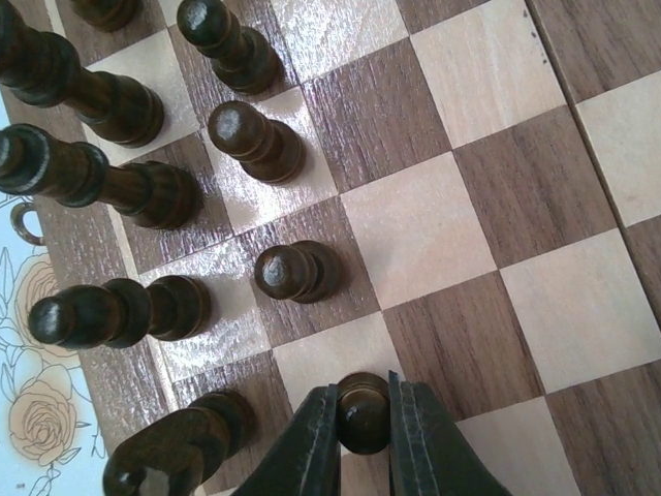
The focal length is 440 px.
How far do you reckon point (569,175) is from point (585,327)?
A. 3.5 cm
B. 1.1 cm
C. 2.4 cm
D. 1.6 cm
A
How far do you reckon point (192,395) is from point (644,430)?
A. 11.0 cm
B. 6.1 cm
A
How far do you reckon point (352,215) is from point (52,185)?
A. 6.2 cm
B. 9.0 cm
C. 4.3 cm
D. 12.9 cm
A
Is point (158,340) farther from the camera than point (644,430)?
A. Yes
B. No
A
